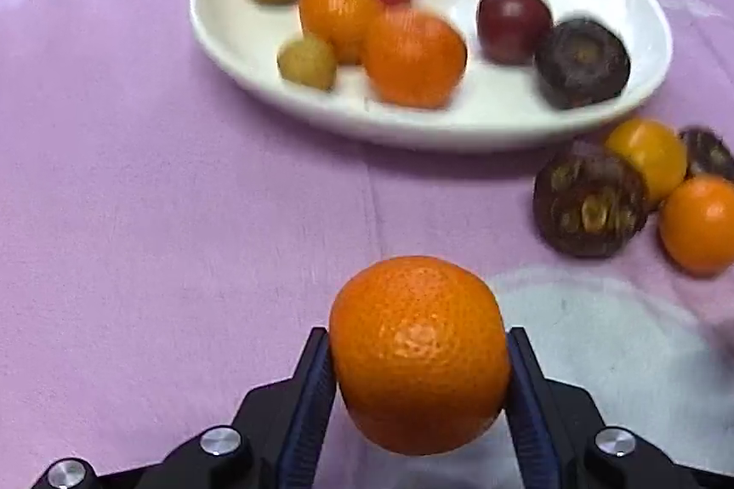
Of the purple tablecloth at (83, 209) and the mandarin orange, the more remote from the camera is the purple tablecloth.
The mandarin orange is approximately 3.6 cm in width.
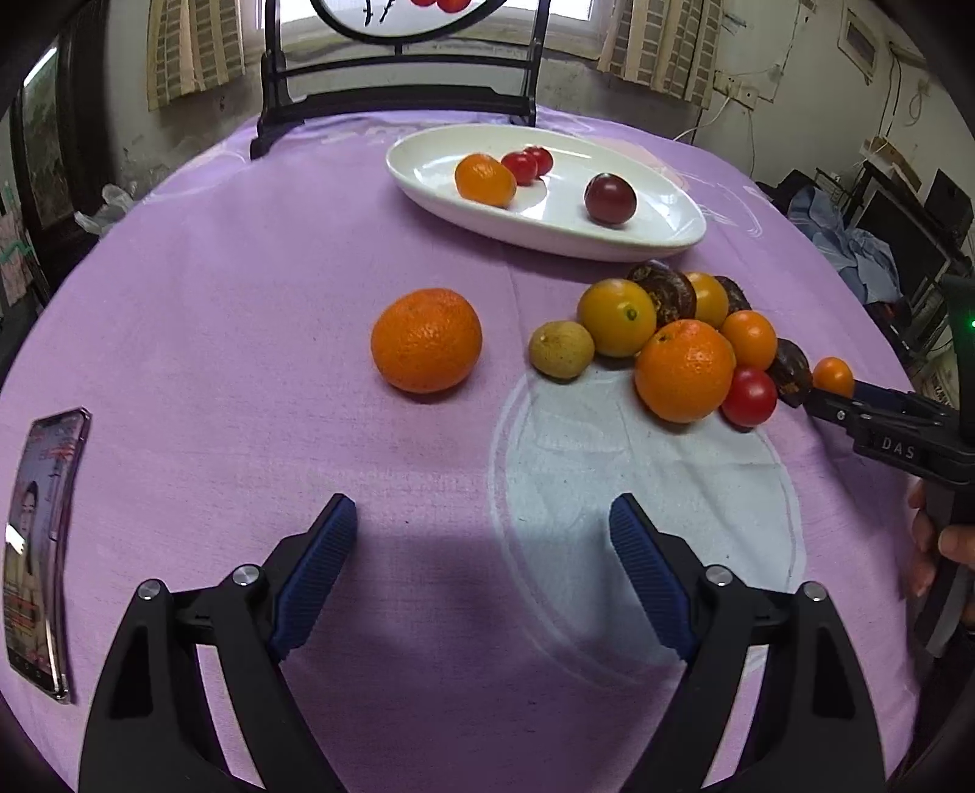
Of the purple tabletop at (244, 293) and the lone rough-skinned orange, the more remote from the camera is the purple tabletop.
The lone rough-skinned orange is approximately 4.3 cm in width.
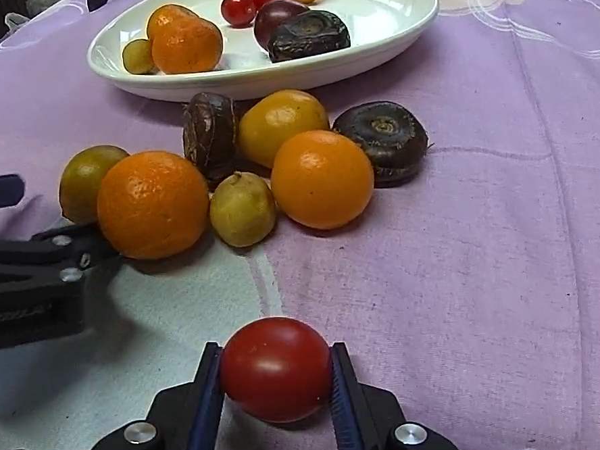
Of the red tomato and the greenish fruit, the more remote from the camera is the greenish fruit.
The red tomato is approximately 2.9 cm in width.
